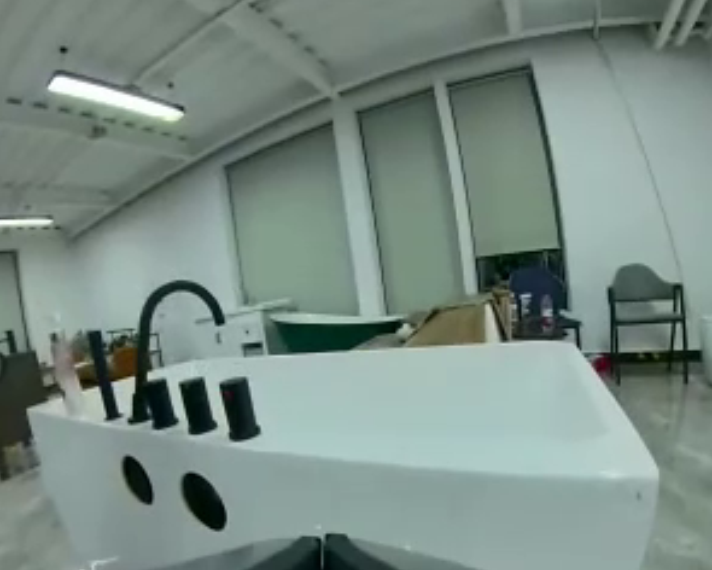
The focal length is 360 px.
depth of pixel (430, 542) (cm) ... 33.3
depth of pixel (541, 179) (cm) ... 303.2
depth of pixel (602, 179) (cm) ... 271.2
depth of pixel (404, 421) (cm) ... 93.3
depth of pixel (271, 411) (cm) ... 113.6
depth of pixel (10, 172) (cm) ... 332.1
